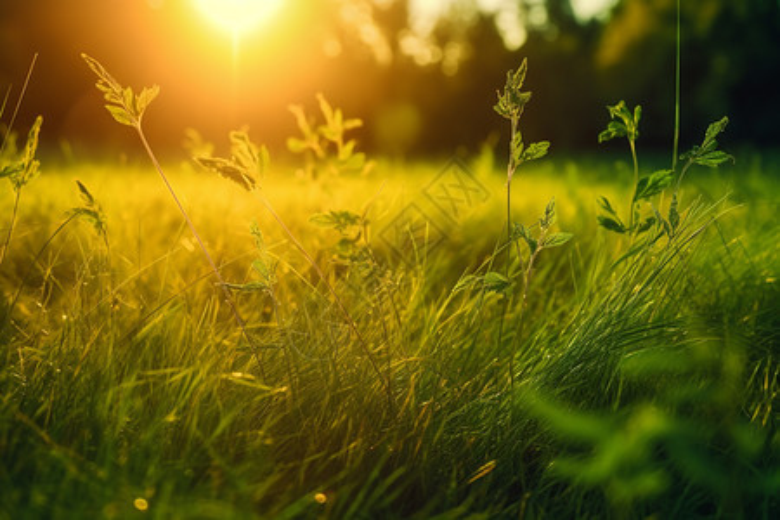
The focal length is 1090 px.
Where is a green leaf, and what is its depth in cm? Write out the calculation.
Pixel: (229, 170)
Opposite edges: (196, 158), (255, 184)
Apparent size = √((255 − 196)² + (184 − 158)²) = 64 px
Real size ≈ 4.7 cm
Distance from the camera = focal length × real size / apparent size = 1090 × 4.7 / 64 = 80.0 cm
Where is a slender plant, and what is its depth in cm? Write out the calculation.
Pixel: (134, 120)
Opposite edges: (85, 54), (259, 363)
Apparent size = √((259 − 85)² + (363 − 54)²) = 355 px
Real size ≈ 25.6 cm
Distance from the camera = focal length × real size / apparent size = 1090 × 25.6 / 355 = 78.6 cm
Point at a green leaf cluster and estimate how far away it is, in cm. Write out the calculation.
Pixel: (513, 113)
Opposite edges: (510, 181), (512, 71)
Apparent size = √((512 − 510)² + (181 − 71)²) = 110 px
Real size ≈ 7.7 cm
Distance from the camera = focal length × real size / apparent size = 1090 × 7.7 / 110 = 76.3 cm
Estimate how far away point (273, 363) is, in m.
0.874
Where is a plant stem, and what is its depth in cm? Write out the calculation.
Pixel: (201, 245)
Opposite edges: (137, 122), (264, 377)
Apparent size = √((264 − 137)² + (377 − 122)²) = 285 px
Real size ≈ 20.1 cm
Distance from the camera = focal length × real size / apparent size = 1090 × 20.1 / 285 = 76.9 cm
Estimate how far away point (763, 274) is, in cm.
105.6
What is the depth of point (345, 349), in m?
0.882
